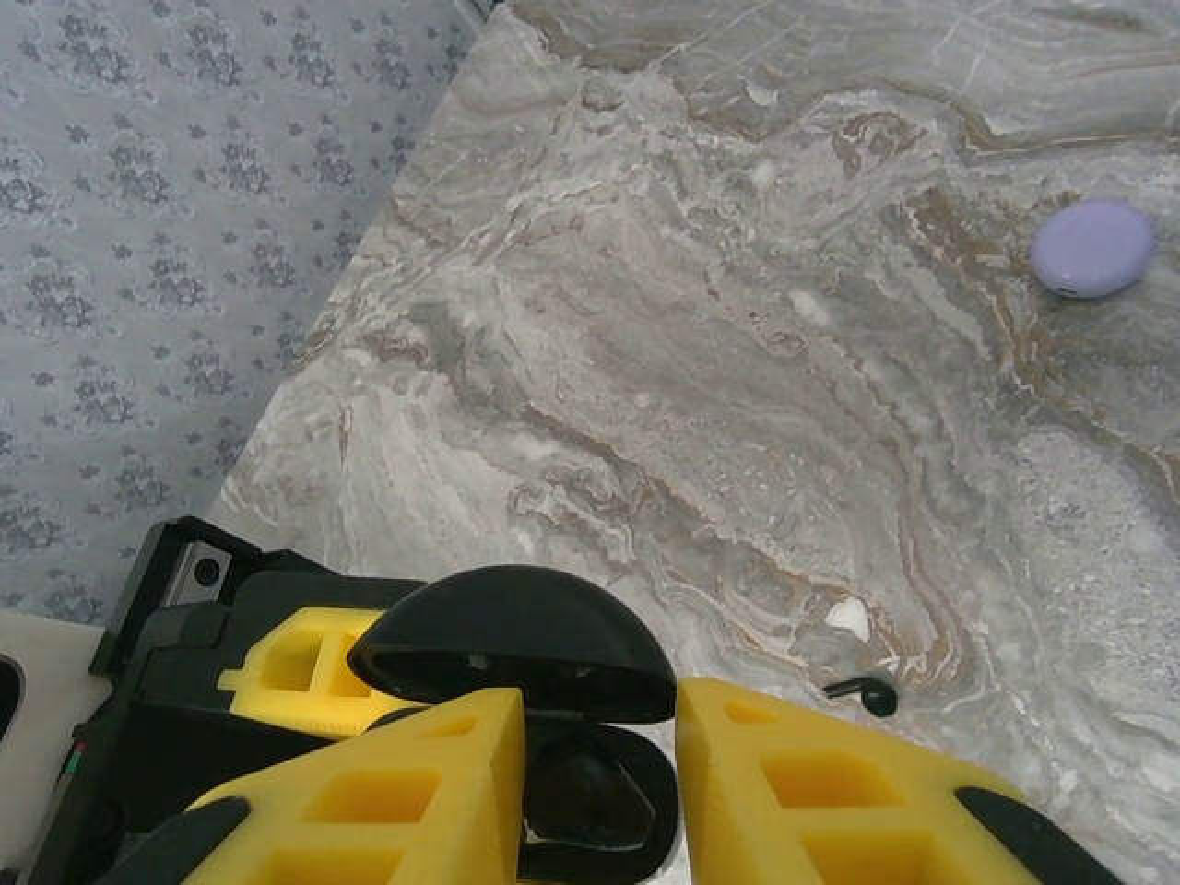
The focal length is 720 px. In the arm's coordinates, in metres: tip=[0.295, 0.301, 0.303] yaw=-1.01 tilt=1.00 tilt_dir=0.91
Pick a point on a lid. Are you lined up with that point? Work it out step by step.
Lid: pixel (542, 631)
Spot straight below the gripper: (613, 718)
Gap right in the image ≈ -0.005 m
Gap up in the image ≈ 0.010 m
Image right, in the arm's axes = (cos(yaw), sin(yaw)) = (cos(-1.01), sin(-1.01)) = (0.532, -0.847)
Image up, in the arm's axes = (-sin(yaw), cos(yaw)) = (0.847, 0.532)
Move = gap right × image right + gap up × image up = -0.005 × (0.532, -0.847) + 0.010 × (0.847, 0.532) = (0.006, 0.010) m
Goal = tip + move = (0.295, 0.301) + (0.006, 0.010) = (0.301, 0.311) m
Distance to move = √(0.006² + 0.010²) = 0.012 m
Lined up (within 0.02 m)? 0.012 < 0.02, so yes
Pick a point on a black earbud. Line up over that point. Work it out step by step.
Black earbud: pixel (878, 696)
Spot straight below the gripper: (613, 718)
Gap right in the image ≈ -0.003 m
Gap up in the image ≈ 0.034 m
Image right, in the arm's axes = (cos(yaw), sin(yaw)) = (cos(-1.01), sin(-1.01)) = (0.532, -0.847)
Image up, in the arm's axes = (-sin(yaw), cos(yaw)) = (0.847, 0.532)
Move = gap right × image right + gap up × image up = -0.003 × (0.532, -0.847) + 0.034 × (0.847, 0.532) = (0.027, 0.021) m
Goal = tip + move = (0.295, 0.301) + (0.027, 0.021) = (0.322, 0.322) m
Distance to move = √(0.027² + 0.021²) = 0.034 m
Lined up before moving (within 0.02 m)? 0.034 ≥ 0.02, so no
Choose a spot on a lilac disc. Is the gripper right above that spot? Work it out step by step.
Lilac disc: pixel (1092, 249)
Spot straight below the gripper: (613, 718)
Gap right in the image ≈ 0.134 m
Gap up in the image ≈ 0.223 m
Image right, in the arm's axes = (cos(yaw), sin(yaw)) = (cos(-1.01), sin(-1.01)) = (0.532, -0.847)
Image up, in the arm's axes = (-sin(yaw), cos(yaw)) = (0.847, 0.532)
Move = gap right × image right + gap up × image up = 0.134 × (0.532, -0.847) + 0.223 × (0.847, 0.532) = (0.260, 0.005) m
Goal = tip + move = (0.295, 0.301) + (0.260, 0.005) = (0.555, 0.306) m
Distance to move = √(0.260² + 0.005²) = 0.260 m
Lined up (within 0.02 m)? 0.260 ≥ 0.02, so no
